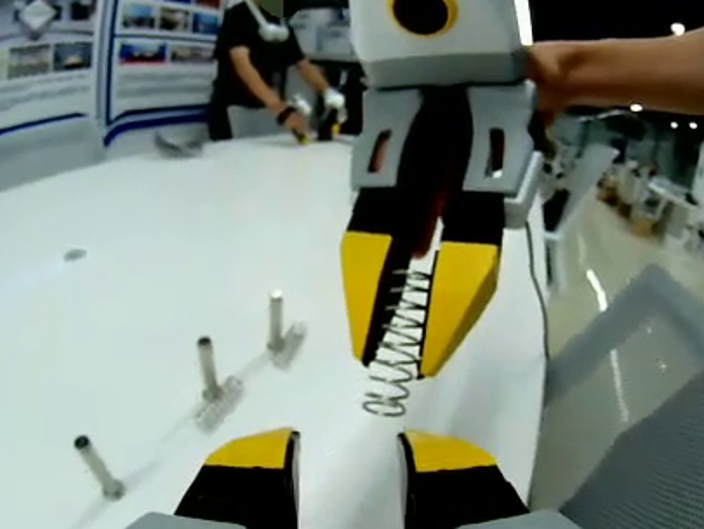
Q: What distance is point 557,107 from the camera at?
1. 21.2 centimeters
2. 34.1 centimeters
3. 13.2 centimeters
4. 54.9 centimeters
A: 1. 21.2 centimeters
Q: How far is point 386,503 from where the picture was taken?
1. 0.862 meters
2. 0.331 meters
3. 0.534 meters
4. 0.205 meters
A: 4. 0.205 meters
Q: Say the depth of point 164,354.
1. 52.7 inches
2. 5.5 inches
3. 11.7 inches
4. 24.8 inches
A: 3. 11.7 inches
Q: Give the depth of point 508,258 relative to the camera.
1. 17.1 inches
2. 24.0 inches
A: 2. 24.0 inches
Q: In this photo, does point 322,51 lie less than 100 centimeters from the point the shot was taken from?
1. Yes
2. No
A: 2. No
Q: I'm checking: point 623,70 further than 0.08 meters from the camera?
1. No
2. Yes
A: 2. Yes
